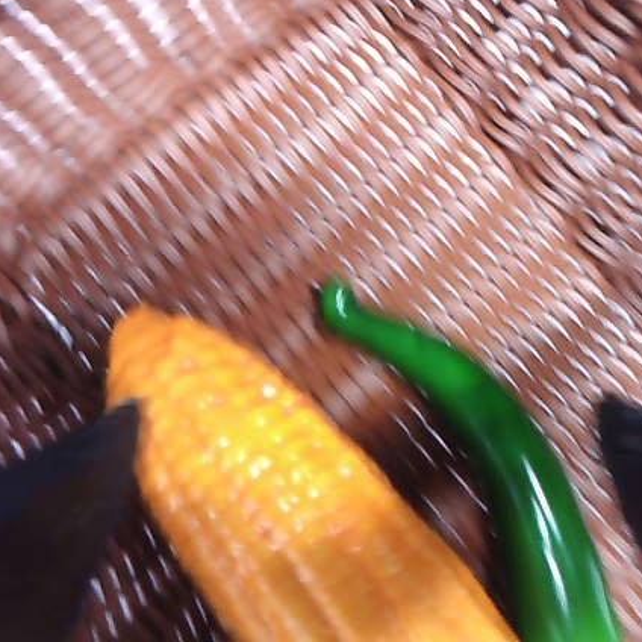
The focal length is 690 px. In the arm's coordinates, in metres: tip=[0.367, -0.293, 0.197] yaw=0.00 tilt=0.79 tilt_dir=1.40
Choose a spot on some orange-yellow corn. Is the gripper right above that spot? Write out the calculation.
Orange-yellow corn: at (286, 504)
Spot straight below the gripper: (364, 458)
Offset right in the image ≈ -0.015 m
Offset up in the image ≈ -0.010 m
Image right, in the arm's axes = (cos(yaw), sin(yaw)) = (cos(0.00), sin(0.00)) = (1.000, 0.000)
Image up, in the arm's axes = (-sin(yaw), cos(yaw)) = (0.000, 1.000)
Move = offset right × image right + offset up × image up = -0.015 × (1.000, 0.000) + (-0.010) × (0.000, 1.000) = (-0.015, -0.010) m
New position = tip + move = (0.367, -0.293) + (-0.015, -0.010) = (0.352, -0.303) m
Length of the move = √((-0.015)² + (-0.010)²) = 0.018 m
Lined up (within 0.02 m)? 0.018 < 0.02, so yes
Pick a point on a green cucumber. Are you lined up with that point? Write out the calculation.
Green cucumber: at (504, 436)
Spot straight below the gripper: (364, 458)
Offset right in the image ≈ 0.043 m
Offset up in the image ≈ 0.012 m
Image right, in the arm's axes = (cos(yaw), sin(yaw)) = (cos(0.00), sin(0.00)) = (1.000, 0.000)
Image up, in the arm's axes = (-sin(yaw), cos(yaw)) = (0.000, 1.000)
Move = offset right × image right + offset up × image up = 0.043 × (1.000, 0.000) + 0.012 × (0.000, 1.000) = (0.043, 0.012) m
New position = tip + move = (0.367, -0.293) + (0.043, 0.012) = (0.410, -0.281) m
Length of the move = √(0.043² + 0.012²) = 0.045 m
Lined up (within 0.02 m)? 0.045 ≥ 0.02, so no
